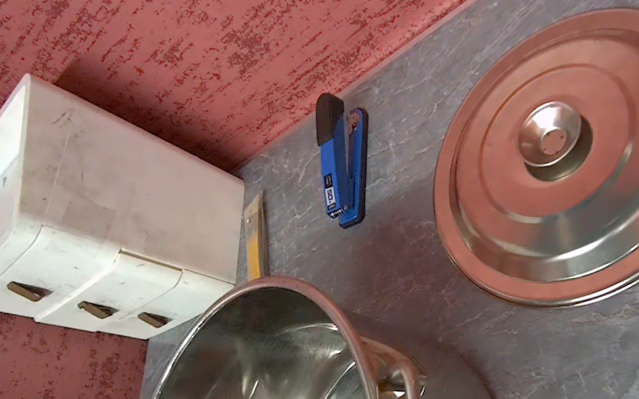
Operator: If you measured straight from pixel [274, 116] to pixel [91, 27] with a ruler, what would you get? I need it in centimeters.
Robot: 23.8 cm
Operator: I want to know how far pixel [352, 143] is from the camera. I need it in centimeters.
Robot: 59.5 cm
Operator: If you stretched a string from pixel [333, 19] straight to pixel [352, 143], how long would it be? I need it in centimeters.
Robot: 15.0 cm
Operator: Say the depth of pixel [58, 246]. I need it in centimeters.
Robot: 59.3 cm
